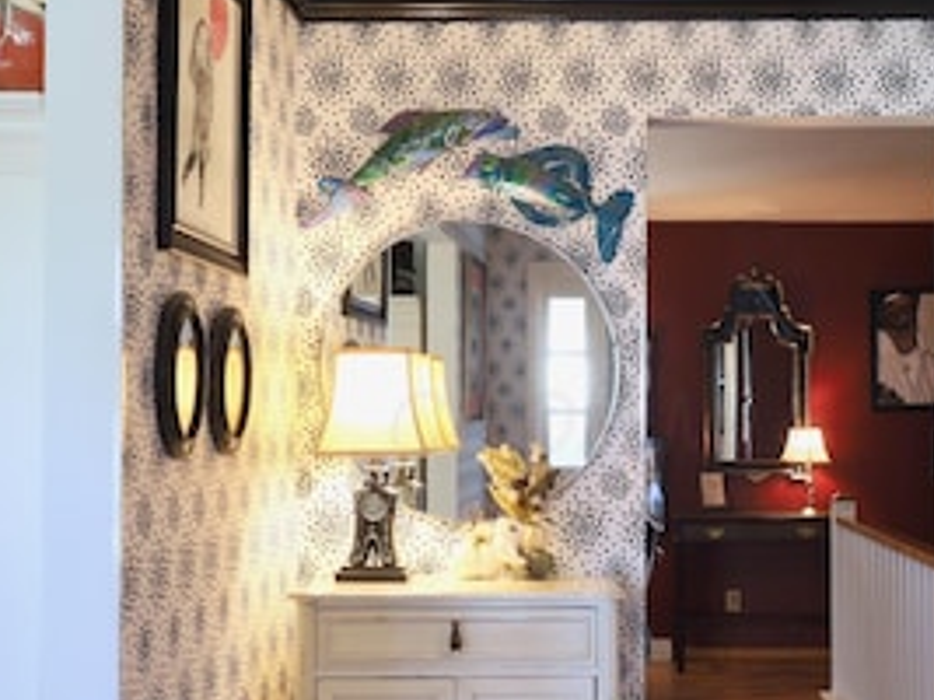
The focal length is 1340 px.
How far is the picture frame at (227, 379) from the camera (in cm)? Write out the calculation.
Endpoints: (229, 305), (229, 450)
True size ≈ 31.4 cm
Size in pixels = 450 − 305 = 145 px
Depth = focal length × true size / size in pixels = 1340 × 31.4 / 145 = 290.2 cm
